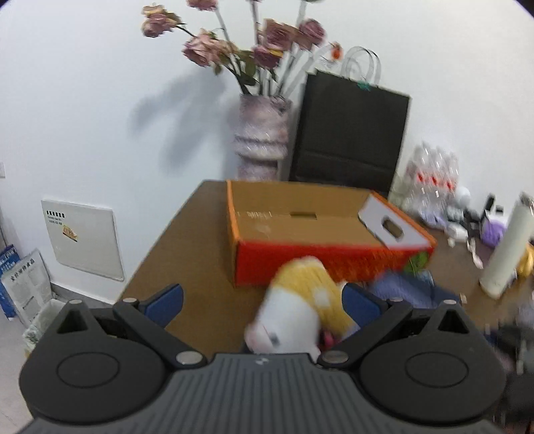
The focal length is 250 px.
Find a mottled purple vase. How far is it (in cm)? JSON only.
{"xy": [260, 144], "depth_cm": 53.4}
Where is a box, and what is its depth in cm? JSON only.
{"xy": [360, 237], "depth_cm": 47.7}
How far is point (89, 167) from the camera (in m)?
0.691
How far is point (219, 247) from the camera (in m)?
0.386
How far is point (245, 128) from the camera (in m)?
0.528
